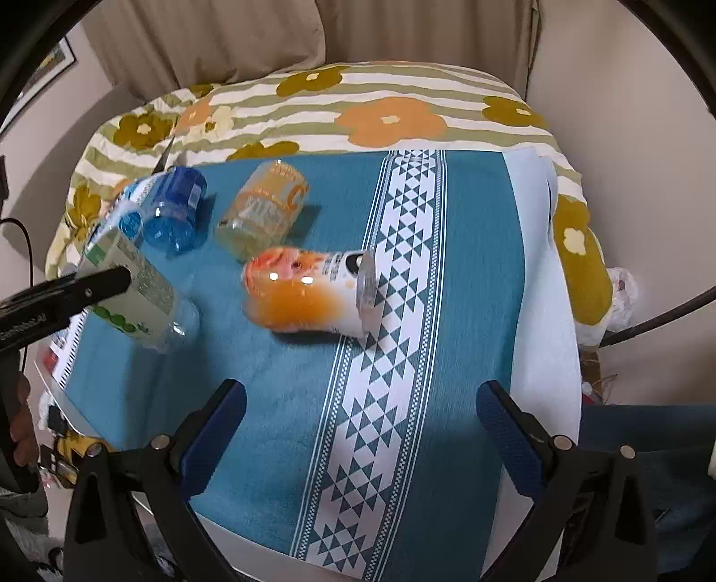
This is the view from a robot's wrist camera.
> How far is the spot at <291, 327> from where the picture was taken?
0.174 metres.
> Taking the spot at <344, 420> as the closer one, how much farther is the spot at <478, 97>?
0.448 metres.
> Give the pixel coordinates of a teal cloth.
<278, 403>
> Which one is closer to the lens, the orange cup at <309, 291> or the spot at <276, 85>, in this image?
The orange cup at <309, 291>.
